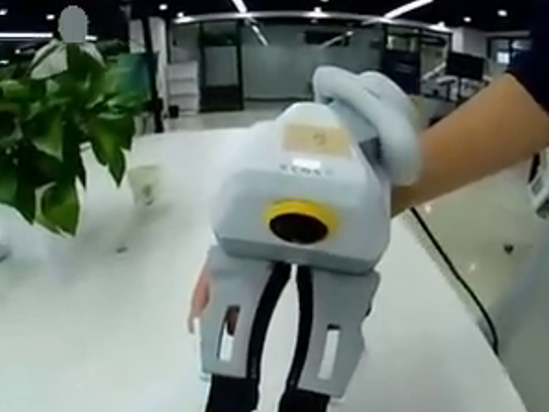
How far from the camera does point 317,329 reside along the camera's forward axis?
17.5 cm

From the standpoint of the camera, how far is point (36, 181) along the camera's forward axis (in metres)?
0.46

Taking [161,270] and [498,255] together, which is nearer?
[161,270]

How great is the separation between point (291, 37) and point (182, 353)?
631.9 cm

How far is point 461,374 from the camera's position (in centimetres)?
32.7

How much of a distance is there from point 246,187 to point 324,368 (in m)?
0.09

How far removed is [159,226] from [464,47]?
21.449 feet

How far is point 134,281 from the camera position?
1.616ft

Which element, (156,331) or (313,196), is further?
(156,331)

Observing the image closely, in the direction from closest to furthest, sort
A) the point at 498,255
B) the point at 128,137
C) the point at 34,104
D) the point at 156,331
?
1. the point at 156,331
2. the point at 34,104
3. the point at 128,137
4. the point at 498,255

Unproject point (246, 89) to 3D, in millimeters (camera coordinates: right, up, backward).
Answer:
(-426, 1934, -6214)

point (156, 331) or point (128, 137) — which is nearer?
point (156, 331)

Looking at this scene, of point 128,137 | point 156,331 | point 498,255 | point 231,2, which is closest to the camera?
point 156,331

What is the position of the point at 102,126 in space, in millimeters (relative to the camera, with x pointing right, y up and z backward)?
(-235, 119, -501)

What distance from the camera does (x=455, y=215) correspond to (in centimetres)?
282.2

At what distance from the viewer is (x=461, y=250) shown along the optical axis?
2.26 meters

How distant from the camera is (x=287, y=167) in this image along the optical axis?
140 millimetres

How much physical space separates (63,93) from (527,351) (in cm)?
66.9

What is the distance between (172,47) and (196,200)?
606.3 cm

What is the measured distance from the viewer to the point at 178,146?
4.490 ft

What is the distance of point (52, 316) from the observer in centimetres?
41.2

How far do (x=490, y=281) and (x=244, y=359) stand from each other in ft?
7.02

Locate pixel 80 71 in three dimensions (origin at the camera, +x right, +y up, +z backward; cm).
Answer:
(-28.8, 22.0, -52.1)
